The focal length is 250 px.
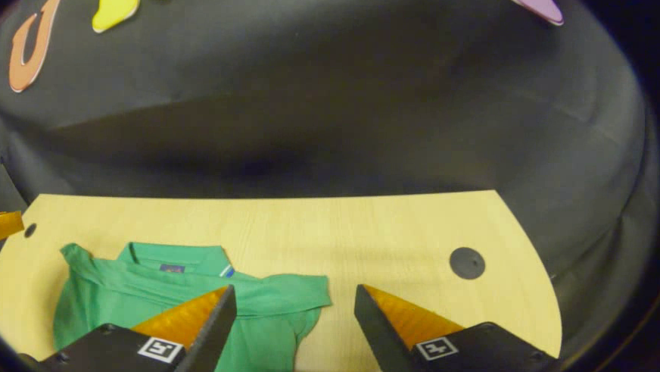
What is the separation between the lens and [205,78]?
24.0 cm

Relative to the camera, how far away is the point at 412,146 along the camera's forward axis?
325 mm

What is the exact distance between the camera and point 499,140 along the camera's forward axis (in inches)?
12.05

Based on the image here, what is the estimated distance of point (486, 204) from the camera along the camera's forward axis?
0.359 m

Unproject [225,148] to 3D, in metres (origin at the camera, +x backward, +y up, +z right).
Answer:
(-0.318, 0.062, -0.147)

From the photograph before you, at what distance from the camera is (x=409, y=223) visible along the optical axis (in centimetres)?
32.7

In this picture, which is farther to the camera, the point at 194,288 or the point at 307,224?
the point at 307,224

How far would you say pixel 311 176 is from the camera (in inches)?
14.18

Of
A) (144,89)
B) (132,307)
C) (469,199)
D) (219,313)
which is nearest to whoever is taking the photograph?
(219,313)

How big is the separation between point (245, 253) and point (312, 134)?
19.2 cm

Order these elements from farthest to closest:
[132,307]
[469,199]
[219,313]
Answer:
[469,199]
[132,307]
[219,313]

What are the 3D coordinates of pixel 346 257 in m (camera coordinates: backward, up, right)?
(-0.279, -0.096, 0.021)

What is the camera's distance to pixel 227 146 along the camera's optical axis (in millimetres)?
316

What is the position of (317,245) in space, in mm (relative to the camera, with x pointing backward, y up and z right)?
(-293, -84, -14)

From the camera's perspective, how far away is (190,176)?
350mm

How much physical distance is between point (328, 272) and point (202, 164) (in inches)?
10.06

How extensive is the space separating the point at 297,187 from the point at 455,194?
0.269m

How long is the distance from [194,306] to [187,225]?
24.5 centimetres

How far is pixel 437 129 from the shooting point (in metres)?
0.304

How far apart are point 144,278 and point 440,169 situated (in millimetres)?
448

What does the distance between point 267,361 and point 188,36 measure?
1.315ft

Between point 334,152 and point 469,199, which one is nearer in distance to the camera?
point 334,152

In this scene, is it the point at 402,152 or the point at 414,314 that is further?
the point at 402,152
